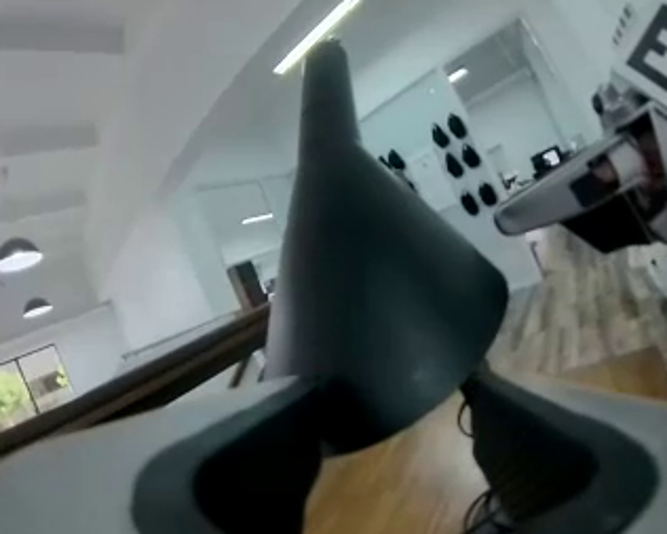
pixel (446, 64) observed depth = 2.9 meters
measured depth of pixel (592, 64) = 2.0 meters
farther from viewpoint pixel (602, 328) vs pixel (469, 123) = pixel (469, 123)
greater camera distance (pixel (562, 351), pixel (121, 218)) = pixel (121, 218)
